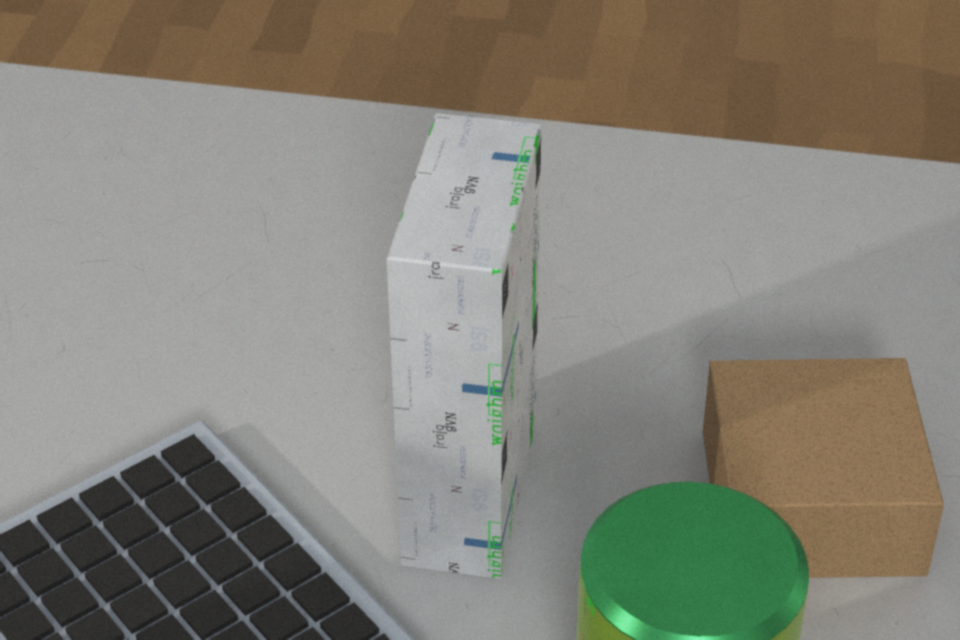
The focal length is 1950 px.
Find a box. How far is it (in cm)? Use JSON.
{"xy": [465, 341], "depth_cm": 68.4}
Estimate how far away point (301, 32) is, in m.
2.281
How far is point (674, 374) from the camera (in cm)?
85.3
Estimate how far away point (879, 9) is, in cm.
231.2
